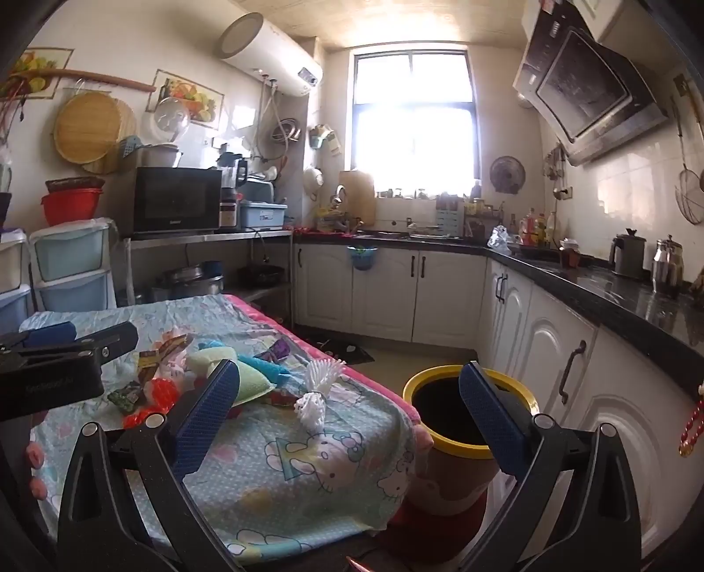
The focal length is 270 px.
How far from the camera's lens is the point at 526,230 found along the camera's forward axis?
143.3 centimetres

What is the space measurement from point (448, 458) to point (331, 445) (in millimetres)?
211

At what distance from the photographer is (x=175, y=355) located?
33.8 cm

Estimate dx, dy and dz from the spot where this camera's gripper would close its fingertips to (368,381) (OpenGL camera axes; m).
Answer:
(0.030, -0.117, -0.300)

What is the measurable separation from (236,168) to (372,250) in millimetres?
912

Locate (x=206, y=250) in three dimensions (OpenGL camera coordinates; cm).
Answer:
(-91.1, 24.3, -153.9)

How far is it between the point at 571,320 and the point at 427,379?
1.074 ft

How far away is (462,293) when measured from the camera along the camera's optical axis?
1.521 metres

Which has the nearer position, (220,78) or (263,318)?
(263,318)

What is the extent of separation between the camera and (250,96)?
157.3 cm

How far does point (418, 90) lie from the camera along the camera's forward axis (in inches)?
75.63

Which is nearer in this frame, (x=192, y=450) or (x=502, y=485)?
(x=192, y=450)

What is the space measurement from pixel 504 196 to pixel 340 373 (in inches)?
79.53

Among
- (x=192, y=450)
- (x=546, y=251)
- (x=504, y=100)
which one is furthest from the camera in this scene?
(x=504, y=100)

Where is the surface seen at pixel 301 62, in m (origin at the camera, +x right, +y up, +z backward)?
(-0.360, 1.680, -1.457)

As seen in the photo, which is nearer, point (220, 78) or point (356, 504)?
point (356, 504)

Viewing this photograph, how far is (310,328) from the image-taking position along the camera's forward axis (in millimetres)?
1945

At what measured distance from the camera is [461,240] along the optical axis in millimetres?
1693

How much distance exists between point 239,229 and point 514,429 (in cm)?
147.0

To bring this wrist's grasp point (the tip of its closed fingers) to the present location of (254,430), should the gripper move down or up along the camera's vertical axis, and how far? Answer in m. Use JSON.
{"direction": "down", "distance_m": 0.142}

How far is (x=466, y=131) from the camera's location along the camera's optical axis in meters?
1.863

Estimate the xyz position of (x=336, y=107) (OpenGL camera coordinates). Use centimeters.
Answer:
(-11.8, 167.7, -208.5)

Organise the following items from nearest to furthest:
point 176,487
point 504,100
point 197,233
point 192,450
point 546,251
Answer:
1. point 176,487
2. point 192,450
3. point 546,251
4. point 197,233
5. point 504,100

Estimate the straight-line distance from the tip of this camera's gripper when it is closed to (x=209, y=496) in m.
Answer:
0.219

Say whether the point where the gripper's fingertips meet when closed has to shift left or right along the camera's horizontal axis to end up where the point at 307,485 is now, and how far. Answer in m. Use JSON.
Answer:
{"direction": "left", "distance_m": 0.045}

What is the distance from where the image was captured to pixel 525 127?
1.589 meters

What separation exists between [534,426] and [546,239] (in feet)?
6.011
